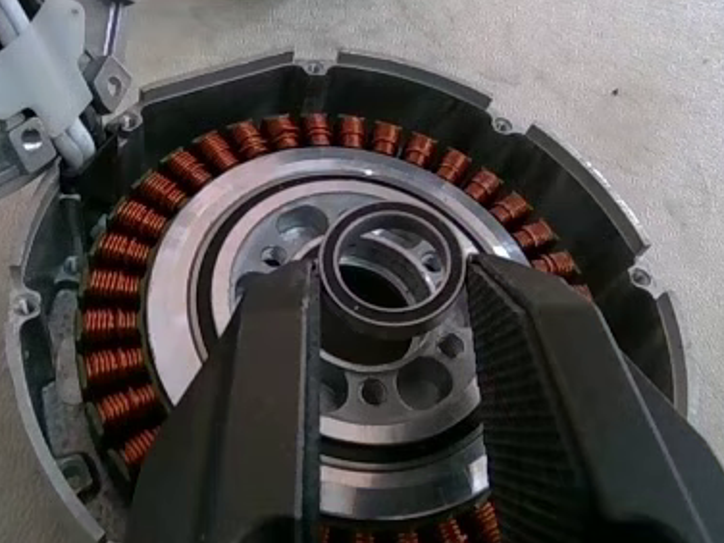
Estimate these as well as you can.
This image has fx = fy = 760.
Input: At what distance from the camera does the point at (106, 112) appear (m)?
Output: 0.113 m
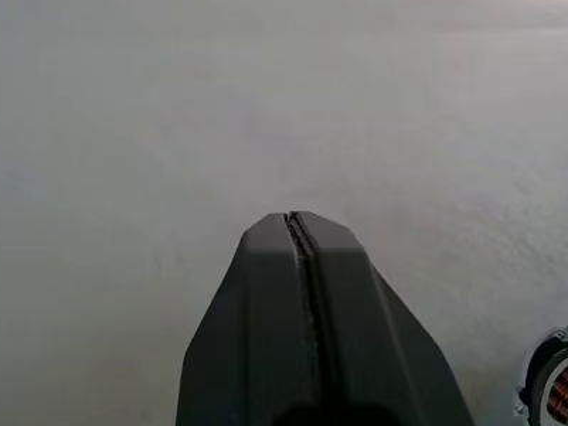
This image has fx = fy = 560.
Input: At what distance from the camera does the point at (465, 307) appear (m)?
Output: 0.209 m
